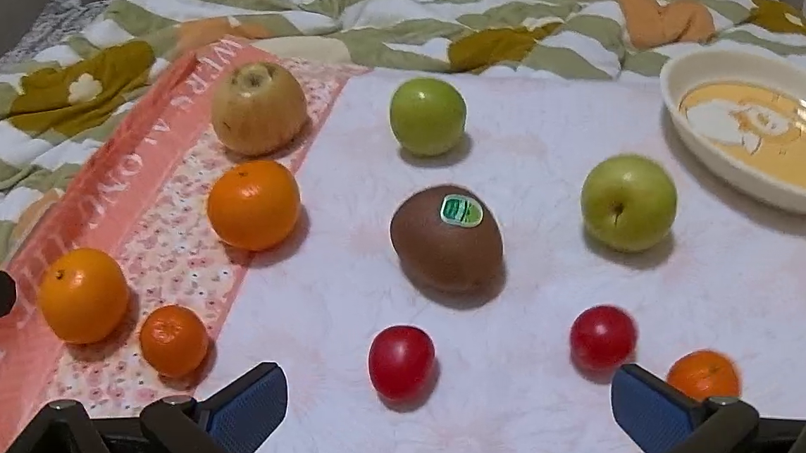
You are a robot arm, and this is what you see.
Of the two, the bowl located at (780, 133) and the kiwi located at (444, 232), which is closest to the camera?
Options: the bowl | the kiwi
the kiwi

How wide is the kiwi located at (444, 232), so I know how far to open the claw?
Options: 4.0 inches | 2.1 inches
2.1 inches

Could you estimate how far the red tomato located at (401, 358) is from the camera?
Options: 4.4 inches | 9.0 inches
9.0 inches

